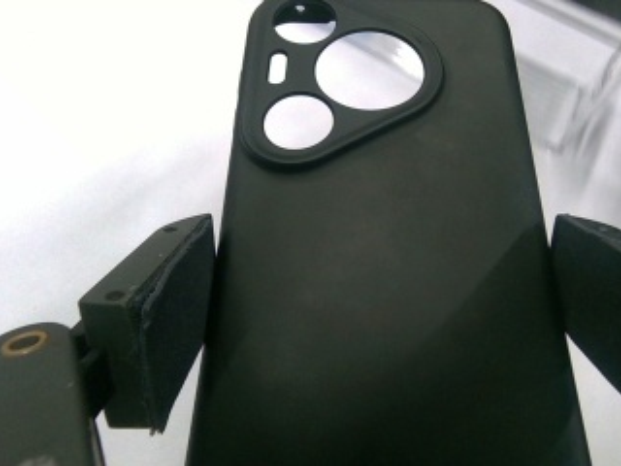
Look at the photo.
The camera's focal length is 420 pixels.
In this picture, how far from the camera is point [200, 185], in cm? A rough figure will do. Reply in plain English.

The range from the camera to point [200, 185] is 21 centimetres.

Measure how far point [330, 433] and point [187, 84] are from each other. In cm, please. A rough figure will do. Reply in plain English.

The 3D distance between point [330, 433] and point [187, 84] comes to 22 centimetres.

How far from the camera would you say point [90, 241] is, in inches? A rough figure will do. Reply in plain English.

The camera sees point [90, 241] at a depth of 7 inches.

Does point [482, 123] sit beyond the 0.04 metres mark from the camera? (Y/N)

Y.

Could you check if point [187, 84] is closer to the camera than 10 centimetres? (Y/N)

N.

